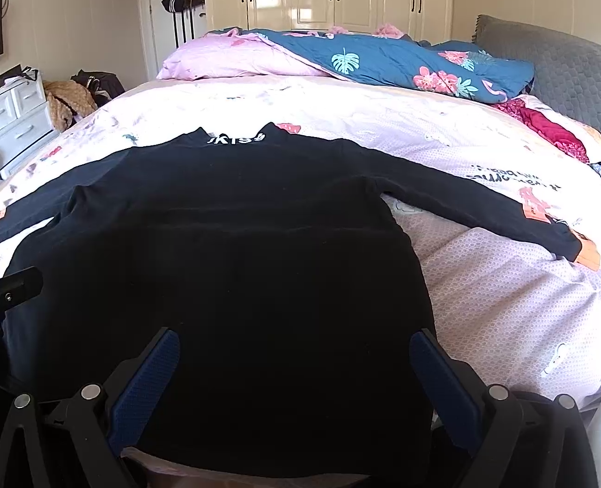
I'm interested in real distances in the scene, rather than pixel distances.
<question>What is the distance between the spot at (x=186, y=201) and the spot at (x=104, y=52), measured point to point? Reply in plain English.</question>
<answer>It comes to 295.3cm.</answer>
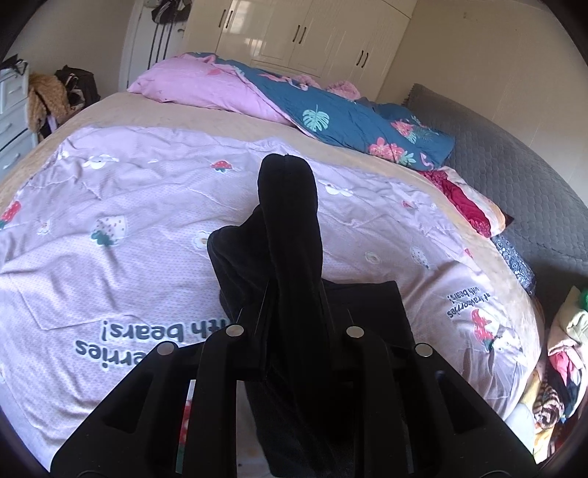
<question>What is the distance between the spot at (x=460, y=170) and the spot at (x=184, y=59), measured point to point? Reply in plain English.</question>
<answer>It comes to 180.7cm.</answer>
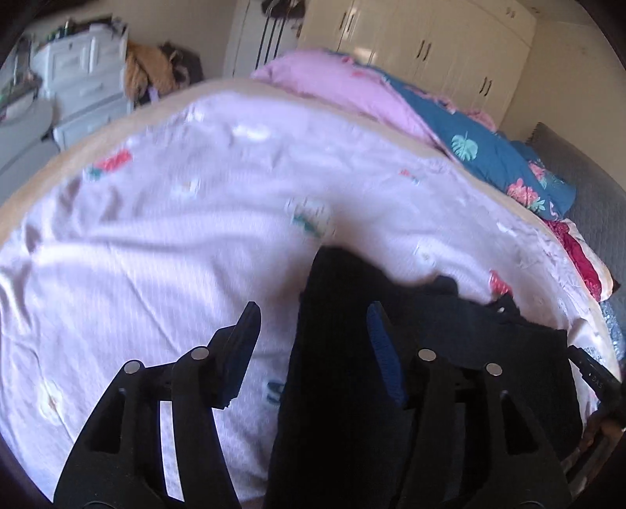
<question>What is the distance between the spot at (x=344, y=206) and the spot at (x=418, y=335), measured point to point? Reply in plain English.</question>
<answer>It comes to 17.4cm.</answer>
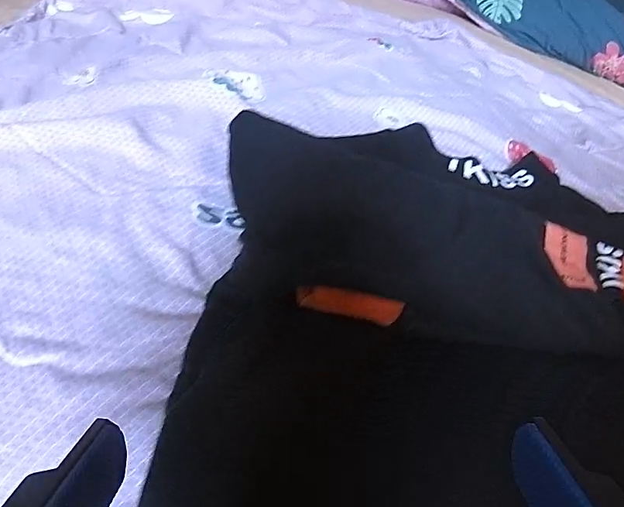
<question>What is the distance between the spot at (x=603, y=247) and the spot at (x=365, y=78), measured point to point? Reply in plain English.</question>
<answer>It comes to 30.2cm.</answer>
